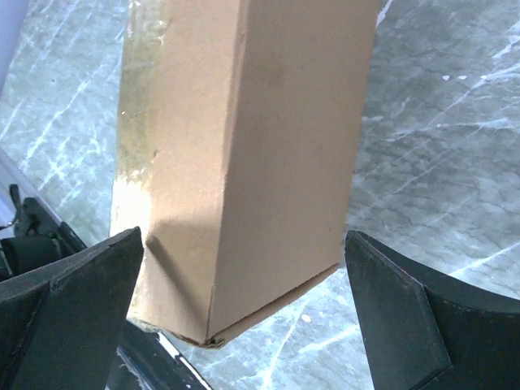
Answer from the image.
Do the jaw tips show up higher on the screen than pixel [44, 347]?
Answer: yes
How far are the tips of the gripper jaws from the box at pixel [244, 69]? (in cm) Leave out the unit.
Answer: 7
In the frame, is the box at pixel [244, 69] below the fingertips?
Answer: no
